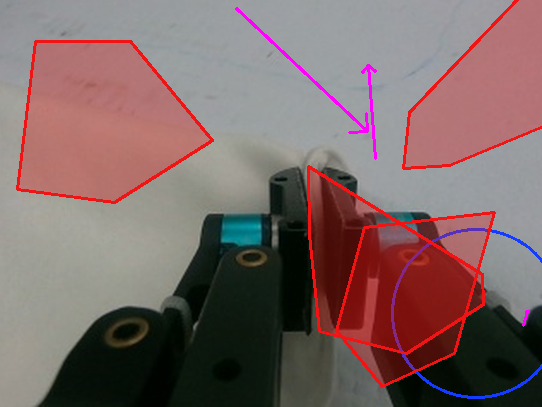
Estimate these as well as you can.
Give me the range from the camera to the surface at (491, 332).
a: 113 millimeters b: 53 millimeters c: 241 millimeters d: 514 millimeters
b: 53 millimeters
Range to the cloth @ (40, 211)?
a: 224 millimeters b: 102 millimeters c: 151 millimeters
c: 151 millimeters
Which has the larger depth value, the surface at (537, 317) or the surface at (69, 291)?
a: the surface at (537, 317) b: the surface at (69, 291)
b: the surface at (69, 291)
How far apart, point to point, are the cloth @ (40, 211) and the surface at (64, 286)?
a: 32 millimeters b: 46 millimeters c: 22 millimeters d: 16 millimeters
b: 46 millimeters
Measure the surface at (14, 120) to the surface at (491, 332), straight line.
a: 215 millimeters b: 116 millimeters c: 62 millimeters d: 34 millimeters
a: 215 millimeters
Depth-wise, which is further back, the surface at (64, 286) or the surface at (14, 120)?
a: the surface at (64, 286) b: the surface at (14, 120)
b: the surface at (14, 120)
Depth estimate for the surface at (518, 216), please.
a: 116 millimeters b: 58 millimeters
a: 116 millimeters
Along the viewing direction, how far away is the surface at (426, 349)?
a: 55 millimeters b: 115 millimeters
a: 55 millimeters
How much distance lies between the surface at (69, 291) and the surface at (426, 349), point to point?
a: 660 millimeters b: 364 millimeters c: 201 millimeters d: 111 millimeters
d: 111 millimeters
